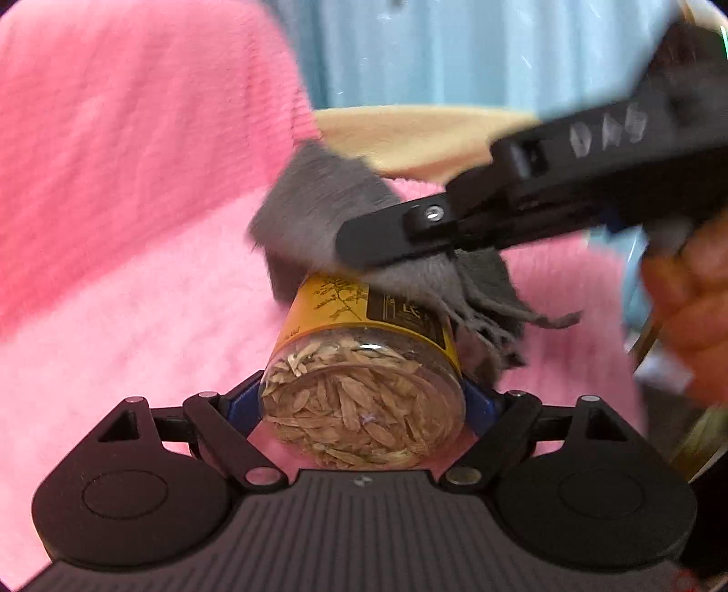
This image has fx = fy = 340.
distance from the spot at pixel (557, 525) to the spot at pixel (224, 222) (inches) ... 21
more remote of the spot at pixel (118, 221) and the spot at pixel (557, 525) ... spot at pixel (118, 221)
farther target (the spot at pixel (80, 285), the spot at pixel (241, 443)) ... spot at pixel (80, 285)
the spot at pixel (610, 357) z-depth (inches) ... 8
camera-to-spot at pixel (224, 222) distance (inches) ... 20
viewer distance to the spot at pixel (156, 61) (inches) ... 13
